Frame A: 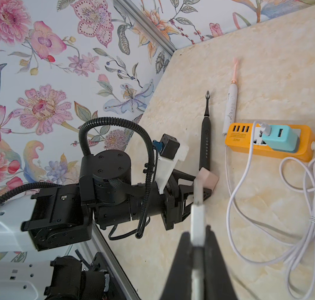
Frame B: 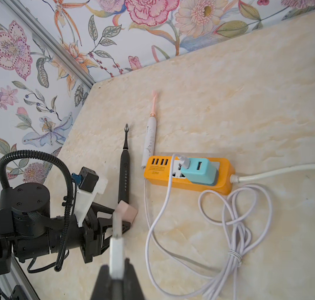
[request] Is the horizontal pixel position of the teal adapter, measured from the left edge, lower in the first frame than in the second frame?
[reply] no
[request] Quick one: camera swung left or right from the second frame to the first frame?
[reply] left
